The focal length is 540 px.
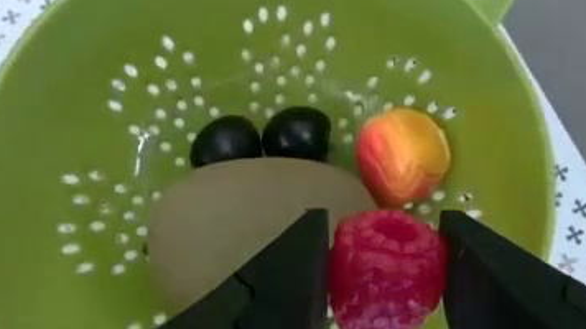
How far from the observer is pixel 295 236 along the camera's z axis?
9.1 cm

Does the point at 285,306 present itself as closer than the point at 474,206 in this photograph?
Yes

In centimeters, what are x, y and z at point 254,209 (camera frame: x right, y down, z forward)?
(-1.1, 1.3, 15.8)

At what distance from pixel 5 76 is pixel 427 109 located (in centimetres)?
12.7

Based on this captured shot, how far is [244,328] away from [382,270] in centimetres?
3.9

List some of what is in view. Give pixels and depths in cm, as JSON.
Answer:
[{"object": "bigger brown-green fruit", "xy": [239, 229], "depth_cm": 15.6}, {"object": "orange-red fruit", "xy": [402, 155], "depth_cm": 17.3}, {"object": "green colander", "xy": [55, 104], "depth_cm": 16.4}, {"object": "red strawberry", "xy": [386, 278], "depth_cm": 9.4}]

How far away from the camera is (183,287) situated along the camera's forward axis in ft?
0.51

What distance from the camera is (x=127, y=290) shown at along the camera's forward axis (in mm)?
171

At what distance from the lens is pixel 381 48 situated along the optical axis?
0.18 m

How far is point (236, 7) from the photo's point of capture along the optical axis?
18.2 centimetres

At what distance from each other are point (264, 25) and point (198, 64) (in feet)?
0.09

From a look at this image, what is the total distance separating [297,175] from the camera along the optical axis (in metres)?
0.17

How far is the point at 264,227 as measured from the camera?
0.15m

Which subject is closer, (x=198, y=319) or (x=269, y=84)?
(x=198, y=319)

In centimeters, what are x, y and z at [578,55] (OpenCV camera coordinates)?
(71.8, -27.5, 128.1)

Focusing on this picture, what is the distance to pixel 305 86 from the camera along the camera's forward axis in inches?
7.75

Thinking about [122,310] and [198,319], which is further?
[122,310]

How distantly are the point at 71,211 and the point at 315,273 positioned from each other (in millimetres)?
114
